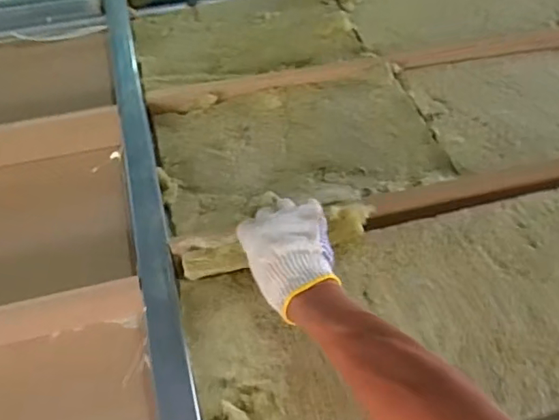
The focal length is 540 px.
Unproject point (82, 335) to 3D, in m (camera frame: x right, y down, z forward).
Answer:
(-0.233, 0.147, 0.640)

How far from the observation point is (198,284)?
635 millimetres

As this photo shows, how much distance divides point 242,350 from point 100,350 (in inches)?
6.98

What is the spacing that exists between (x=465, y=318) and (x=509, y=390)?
86 millimetres

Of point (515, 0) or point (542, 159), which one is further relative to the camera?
point (515, 0)

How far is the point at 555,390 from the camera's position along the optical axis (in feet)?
1.80

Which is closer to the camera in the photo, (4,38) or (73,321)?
(73,321)

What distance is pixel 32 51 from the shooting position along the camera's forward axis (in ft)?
3.49

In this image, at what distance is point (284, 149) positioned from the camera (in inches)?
31.63

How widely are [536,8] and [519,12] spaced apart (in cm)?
4.0

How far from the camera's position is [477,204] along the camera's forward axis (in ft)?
2.30

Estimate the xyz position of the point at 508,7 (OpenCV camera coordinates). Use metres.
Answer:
(0.430, -0.380, 1.021)

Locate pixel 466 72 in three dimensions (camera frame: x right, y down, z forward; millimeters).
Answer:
(308, -226, 894)

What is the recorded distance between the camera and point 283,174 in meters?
0.76

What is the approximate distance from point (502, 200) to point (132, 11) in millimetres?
766

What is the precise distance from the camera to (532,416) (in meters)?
0.53

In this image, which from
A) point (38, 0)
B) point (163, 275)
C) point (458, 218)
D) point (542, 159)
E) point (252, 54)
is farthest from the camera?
point (38, 0)

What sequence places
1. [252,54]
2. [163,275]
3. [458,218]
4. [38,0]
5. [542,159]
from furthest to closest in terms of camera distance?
[38,0] → [252,54] → [542,159] → [458,218] → [163,275]

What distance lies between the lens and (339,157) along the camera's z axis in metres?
0.79

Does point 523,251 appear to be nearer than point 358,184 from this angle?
Yes

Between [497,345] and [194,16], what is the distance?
0.78 m

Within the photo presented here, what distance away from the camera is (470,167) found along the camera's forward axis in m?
0.76

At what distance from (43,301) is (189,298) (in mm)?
185
